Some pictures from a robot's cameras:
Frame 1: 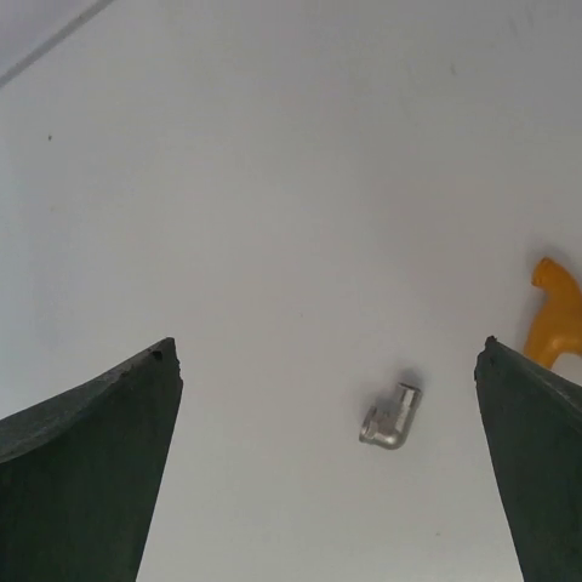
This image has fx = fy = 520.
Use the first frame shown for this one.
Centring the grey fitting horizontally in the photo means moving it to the left.
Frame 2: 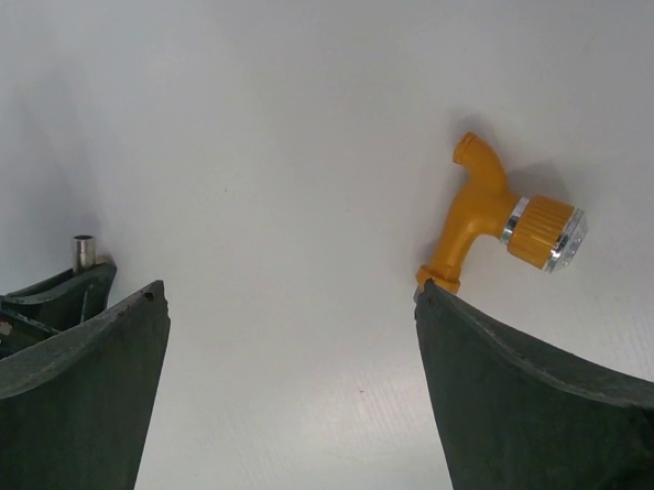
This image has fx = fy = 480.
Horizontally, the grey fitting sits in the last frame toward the left.
